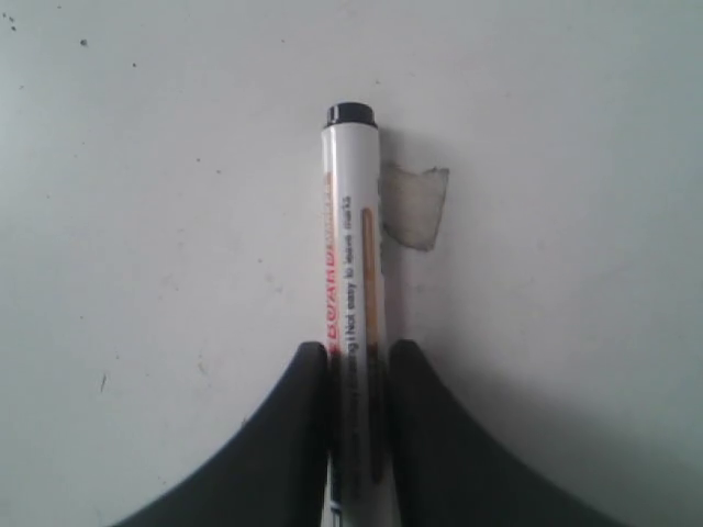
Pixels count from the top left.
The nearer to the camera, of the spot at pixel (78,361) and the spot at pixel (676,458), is the spot at pixel (676,458).
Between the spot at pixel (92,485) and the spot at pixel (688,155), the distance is 0.156m.
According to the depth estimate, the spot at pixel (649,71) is 0.129m from the camera.
